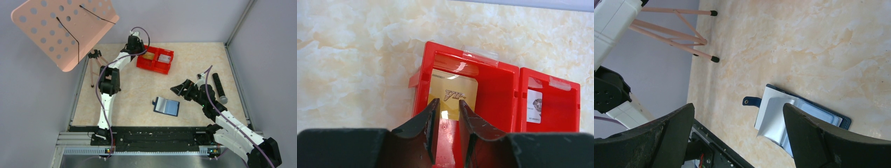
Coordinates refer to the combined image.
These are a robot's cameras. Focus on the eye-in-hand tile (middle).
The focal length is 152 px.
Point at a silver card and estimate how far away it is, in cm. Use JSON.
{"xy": [535, 110], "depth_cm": 25.8}
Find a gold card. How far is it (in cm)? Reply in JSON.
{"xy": [454, 94], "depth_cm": 20.3}
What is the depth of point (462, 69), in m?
0.188
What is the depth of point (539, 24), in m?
0.323
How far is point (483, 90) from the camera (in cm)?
22.8
